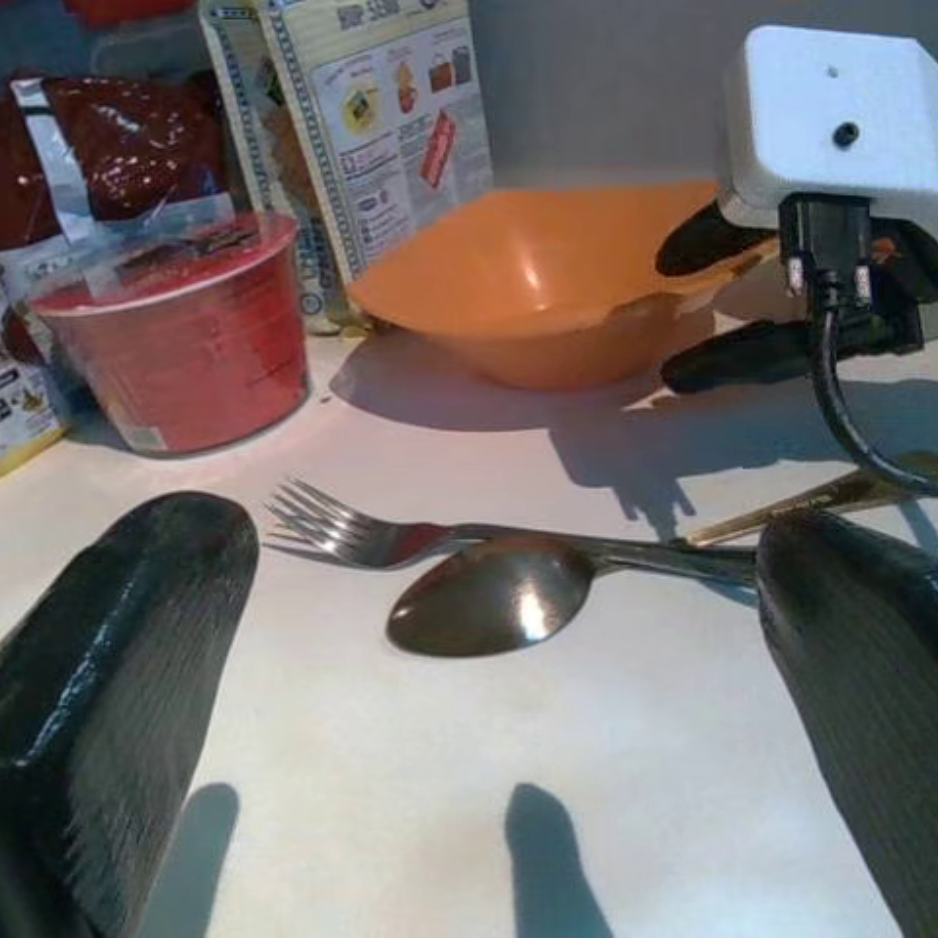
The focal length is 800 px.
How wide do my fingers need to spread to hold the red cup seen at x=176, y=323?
Approximately 0.103 m
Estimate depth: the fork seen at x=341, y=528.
Approximately 0.292 m
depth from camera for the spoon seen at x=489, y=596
Approximately 0.247 m
